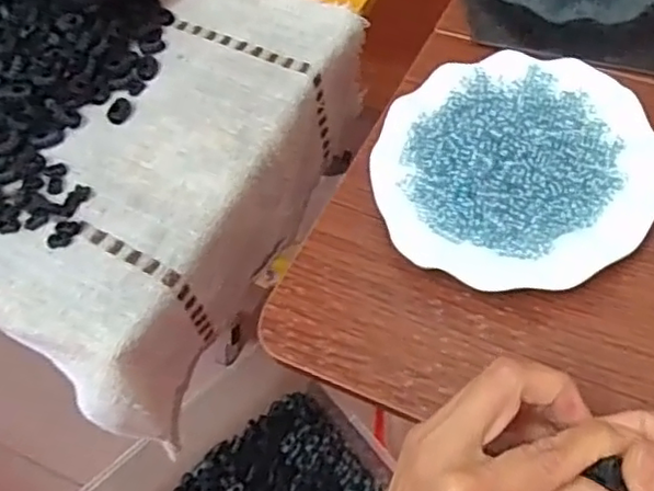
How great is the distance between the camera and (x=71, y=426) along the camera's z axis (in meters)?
0.98

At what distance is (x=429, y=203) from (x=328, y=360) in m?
0.11

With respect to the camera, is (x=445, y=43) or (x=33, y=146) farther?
(x=33, y=146)

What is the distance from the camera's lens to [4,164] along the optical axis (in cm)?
56.4

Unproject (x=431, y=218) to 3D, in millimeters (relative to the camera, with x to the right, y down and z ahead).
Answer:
(66, -17, 416)

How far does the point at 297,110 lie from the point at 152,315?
0.19 m

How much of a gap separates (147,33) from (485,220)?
374mm

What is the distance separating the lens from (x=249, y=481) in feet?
2.89

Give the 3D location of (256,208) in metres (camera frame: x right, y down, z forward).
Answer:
(-0.054, -0.032, 0.557)

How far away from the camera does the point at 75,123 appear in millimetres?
583

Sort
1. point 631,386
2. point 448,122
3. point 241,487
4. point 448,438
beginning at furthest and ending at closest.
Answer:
point 241,487 > point 448,122 > point 631,386 > point 448,438

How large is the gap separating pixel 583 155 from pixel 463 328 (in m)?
0.13

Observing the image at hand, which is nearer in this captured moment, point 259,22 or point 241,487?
point 259,22

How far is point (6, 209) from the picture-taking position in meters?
0.55

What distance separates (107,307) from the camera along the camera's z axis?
1.618ft

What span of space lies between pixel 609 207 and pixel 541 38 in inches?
6.22

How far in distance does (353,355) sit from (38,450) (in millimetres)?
709

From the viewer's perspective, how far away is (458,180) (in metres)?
0.42

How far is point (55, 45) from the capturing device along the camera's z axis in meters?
0.58

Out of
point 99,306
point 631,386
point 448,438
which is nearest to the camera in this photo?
point 448,438

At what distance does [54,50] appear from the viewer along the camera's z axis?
0.58 m

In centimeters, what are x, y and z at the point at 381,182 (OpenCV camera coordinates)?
(3.6, -4.2, 43.4)

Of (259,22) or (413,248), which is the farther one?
(259,22)
